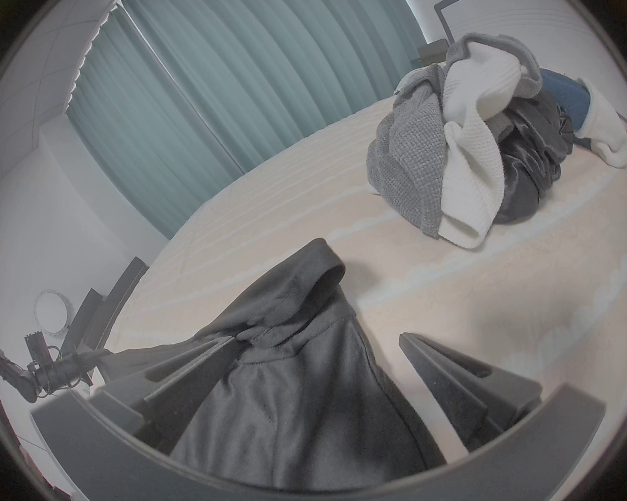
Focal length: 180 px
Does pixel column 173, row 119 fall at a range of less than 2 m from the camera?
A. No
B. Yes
B
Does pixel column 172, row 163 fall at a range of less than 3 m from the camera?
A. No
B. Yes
B
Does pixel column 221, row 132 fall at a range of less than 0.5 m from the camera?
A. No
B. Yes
A
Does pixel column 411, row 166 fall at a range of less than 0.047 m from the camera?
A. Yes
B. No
B
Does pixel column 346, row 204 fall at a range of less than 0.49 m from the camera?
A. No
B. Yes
B
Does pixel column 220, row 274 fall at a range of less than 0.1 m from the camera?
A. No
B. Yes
A
